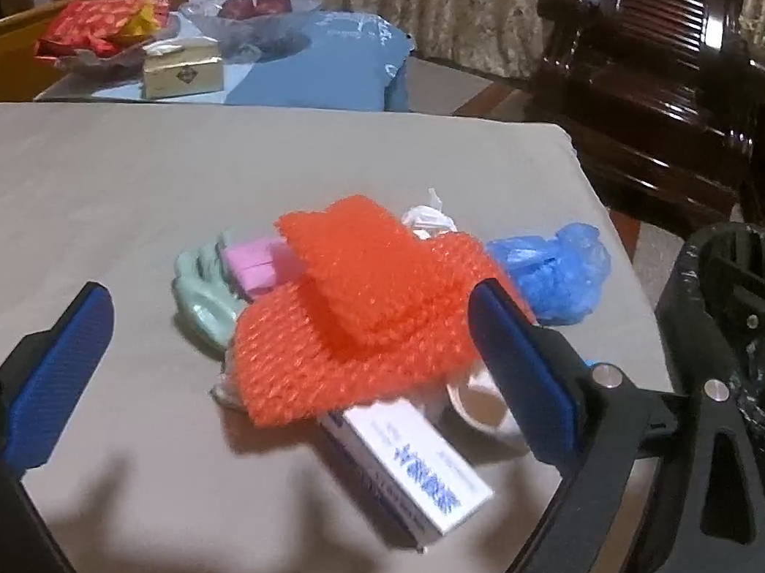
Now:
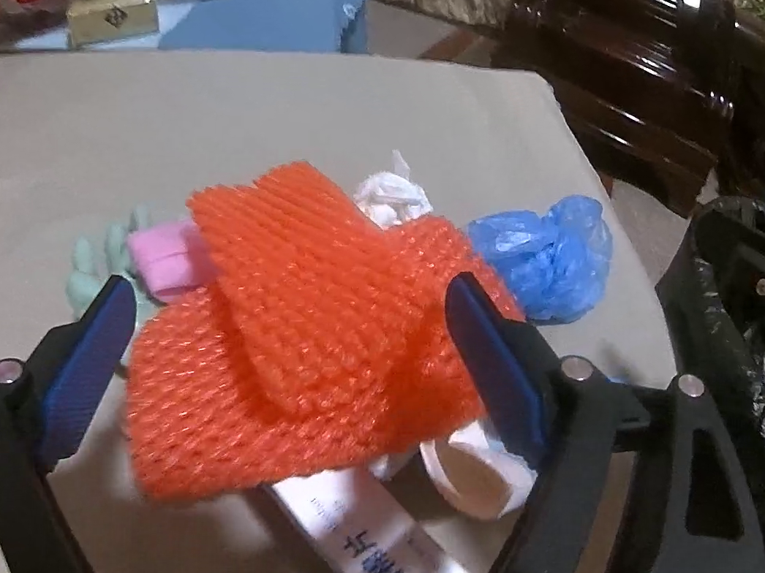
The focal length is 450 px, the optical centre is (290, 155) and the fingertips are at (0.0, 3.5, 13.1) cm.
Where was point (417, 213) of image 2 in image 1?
[446, 232]
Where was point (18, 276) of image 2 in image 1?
[123, 282]
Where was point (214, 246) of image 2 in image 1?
[301, 250]
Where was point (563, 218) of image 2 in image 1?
[564, 240]
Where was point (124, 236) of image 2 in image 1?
[216, 252]
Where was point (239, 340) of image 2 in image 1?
[323, 305]
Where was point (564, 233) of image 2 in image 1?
[564, 251]
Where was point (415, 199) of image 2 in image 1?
[446, 226]
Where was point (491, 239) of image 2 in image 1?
[504, 254]
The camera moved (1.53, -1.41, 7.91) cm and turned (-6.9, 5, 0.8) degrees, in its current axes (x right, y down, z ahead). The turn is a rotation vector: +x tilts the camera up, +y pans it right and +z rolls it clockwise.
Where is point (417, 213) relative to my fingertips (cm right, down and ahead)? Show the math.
Match in image 1: (446, 232)
Lens distortion: too large to triangulate
Depth ≈ 25.8 cm
Right of the camera ≈ 7.5 cm
Down from the camera ≈ 3.4 cm
Offset = (right, down, depth) − fingertips = (7.5, 3.4, 25.8) − (0.0, 3.5, 13.1) = (7.5, -0.1, 12.7) cm
Between the fingers? no
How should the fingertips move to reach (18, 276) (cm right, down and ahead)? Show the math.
Match in image 1: (123, 282)
Lens distortion: too large to triangulate
Depth ≈ 25.0 cm
Right of the camera ≈ -18.0 cm
Down from the camera ≈ 8.0 cm
Offset = (right, down, depth) − fingertips = (-18.0, 8.0, 25.0) − (0.0, 3.5, 13.1) = (-18.0, 4.5, 11.9) cm
Between the fingers? no
